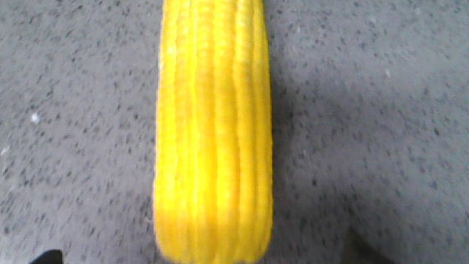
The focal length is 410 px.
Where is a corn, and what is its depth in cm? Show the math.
Location: (213, 169)
Endpoints: (157, 122), (270, 122)
Size in pixels = 270 - 157 = 113 px
Real size ≈ 4.7 cm
Distance = focal length × real size / size in pixels = 410 × 4.7 / 113 = 17.1 cm
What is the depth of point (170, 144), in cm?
16.7
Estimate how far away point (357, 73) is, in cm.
21.4
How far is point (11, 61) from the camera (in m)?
0.211
